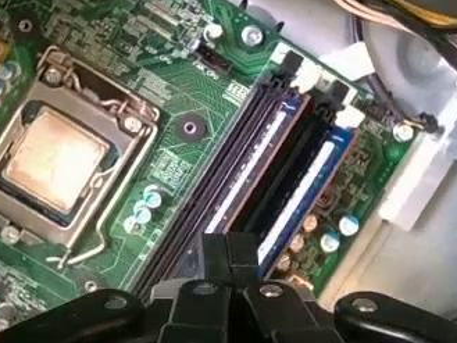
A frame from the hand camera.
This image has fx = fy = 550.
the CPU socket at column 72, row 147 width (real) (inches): 2.0
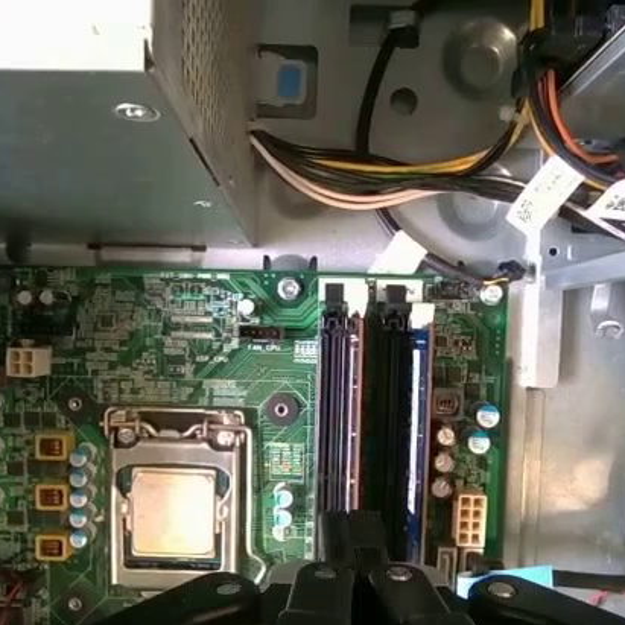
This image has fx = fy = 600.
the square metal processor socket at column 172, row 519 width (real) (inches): 1.2
